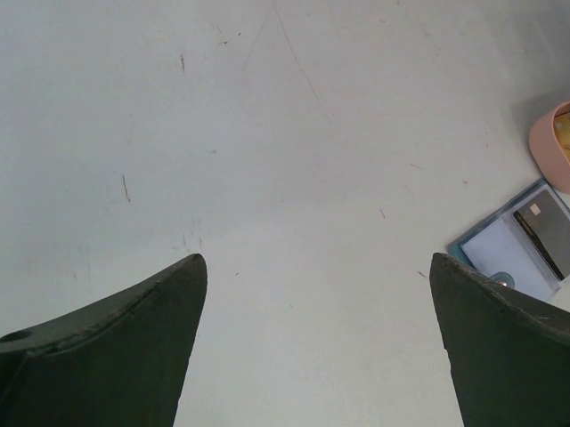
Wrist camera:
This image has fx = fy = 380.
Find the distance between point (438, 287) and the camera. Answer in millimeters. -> 134 mm
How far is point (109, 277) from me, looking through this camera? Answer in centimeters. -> 33.3 cm
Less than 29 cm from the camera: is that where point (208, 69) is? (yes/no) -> no
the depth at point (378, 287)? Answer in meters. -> 0.356 m
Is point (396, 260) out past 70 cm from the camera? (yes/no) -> no
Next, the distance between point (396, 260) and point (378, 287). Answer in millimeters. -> 34 mm
